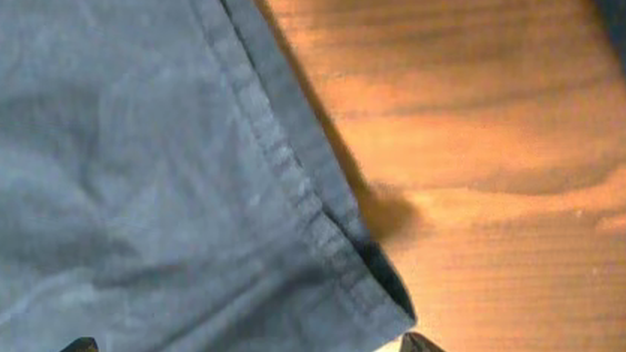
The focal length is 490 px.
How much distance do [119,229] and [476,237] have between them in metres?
0.147

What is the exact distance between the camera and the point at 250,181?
19.8cm

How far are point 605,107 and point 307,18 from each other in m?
0.114

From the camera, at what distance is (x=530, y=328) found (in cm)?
20.4

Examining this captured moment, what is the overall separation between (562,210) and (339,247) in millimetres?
85

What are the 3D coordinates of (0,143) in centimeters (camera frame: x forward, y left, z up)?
(19.6, 13.6, 1.5)

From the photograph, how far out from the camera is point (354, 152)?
19.6 centimetres

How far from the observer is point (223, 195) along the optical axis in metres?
0.198

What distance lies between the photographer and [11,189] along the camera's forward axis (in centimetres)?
19.8

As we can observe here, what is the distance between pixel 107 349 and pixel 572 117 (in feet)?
0.699

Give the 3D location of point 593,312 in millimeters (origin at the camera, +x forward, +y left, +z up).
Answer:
(203, -108, -54)

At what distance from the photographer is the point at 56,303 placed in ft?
0.668

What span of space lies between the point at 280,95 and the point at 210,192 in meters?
0.049

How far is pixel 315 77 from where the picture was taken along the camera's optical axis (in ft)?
0.634

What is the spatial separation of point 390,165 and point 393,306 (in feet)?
0.190

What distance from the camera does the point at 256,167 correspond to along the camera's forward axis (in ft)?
0.646

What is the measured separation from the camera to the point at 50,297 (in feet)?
0.667

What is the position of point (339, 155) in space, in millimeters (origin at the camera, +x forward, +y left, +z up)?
(197, -10, 8)
